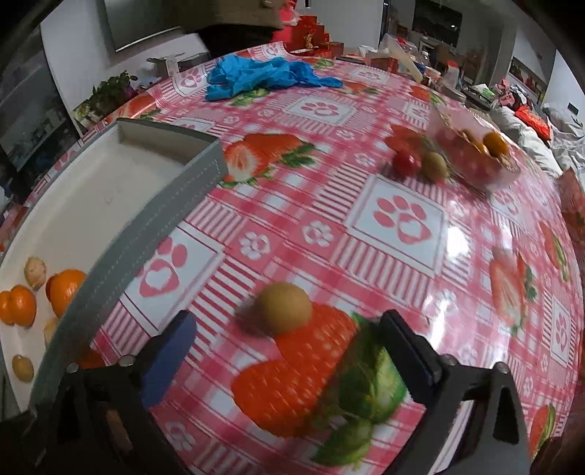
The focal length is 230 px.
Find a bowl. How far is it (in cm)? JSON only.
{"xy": [470, 164], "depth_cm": 14.9}
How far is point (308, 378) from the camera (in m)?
0.099
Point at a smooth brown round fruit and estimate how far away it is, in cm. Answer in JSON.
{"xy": [283, 306], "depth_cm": 9.8}
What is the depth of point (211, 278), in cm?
12.7
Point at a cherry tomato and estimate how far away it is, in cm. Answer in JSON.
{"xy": [407, 162], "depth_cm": 15.7}
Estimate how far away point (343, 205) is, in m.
0.153
